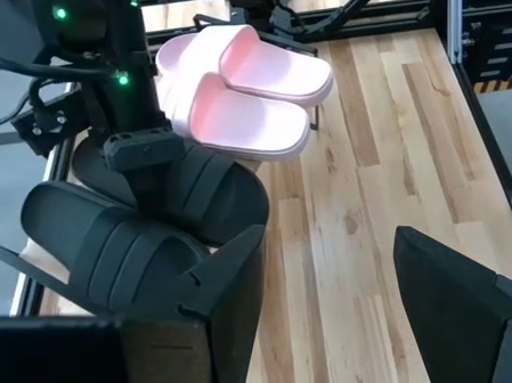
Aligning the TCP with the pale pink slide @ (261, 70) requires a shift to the left.
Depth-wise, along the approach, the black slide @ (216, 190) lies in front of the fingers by 269 millimeters.
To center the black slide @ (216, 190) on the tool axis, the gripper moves 104 millimeters to the left and 88 millimeters down.
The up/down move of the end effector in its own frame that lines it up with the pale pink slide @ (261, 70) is 26 millimeters up.
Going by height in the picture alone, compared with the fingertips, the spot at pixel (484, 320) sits lower.
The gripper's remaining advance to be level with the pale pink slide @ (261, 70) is 430 millimeters.
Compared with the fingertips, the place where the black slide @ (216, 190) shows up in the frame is higher.
